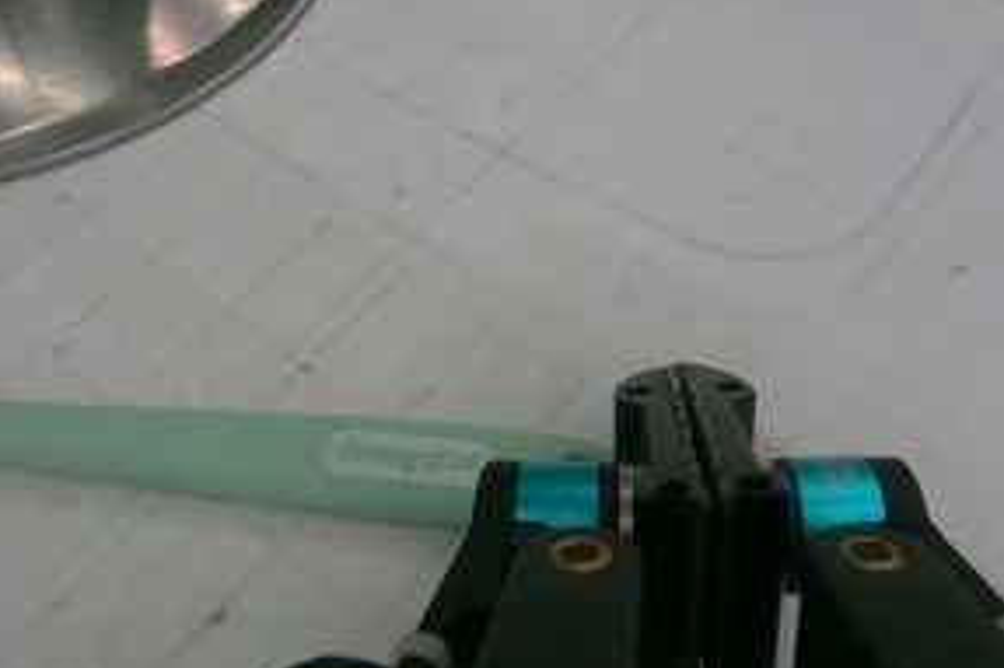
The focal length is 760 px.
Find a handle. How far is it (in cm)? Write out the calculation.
Location: (208, 449)
Edge pixels: (226, 499), (233, 412)
Size in pixels = sqrt((233 - 226)^2 + (499 - 412)^2) = 87 px
True size ≈ 1.3 cm
Depth = focal length * true size / size in pixels = 760 * 1.3 / 87 = 11.4 cm
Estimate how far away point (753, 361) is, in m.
0.123
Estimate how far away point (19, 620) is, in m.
0.105
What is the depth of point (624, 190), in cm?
14.1
